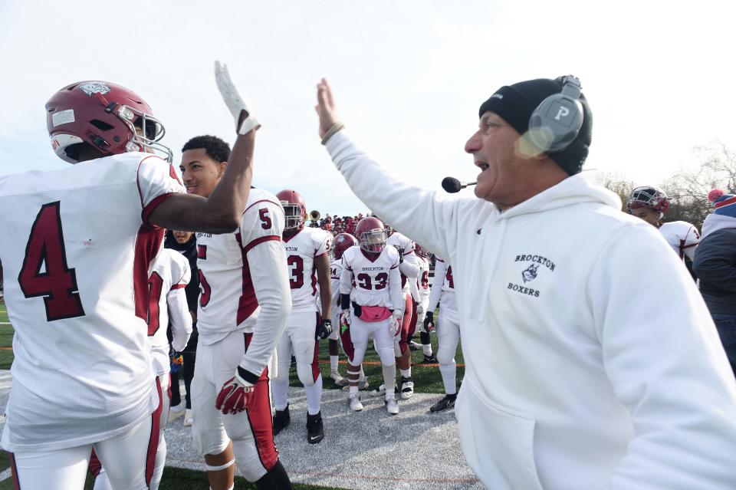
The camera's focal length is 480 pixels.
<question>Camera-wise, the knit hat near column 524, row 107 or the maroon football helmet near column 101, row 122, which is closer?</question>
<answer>the knit hat</answer>
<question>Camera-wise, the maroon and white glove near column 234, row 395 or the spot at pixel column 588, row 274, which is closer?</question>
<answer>the spot at pixel column 588, row 274</answer>
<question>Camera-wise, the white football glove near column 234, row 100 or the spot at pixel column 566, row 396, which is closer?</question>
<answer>the spot at pixel column 566, row 396</answer>
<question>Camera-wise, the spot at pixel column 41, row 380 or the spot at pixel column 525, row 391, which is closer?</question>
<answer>the spot at pixel column 525, row 391</answer>
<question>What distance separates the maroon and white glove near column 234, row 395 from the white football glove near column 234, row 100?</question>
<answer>~90.6 cm</answer>
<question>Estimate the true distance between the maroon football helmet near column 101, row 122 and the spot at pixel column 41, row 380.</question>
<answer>~65.9 cm</answer>
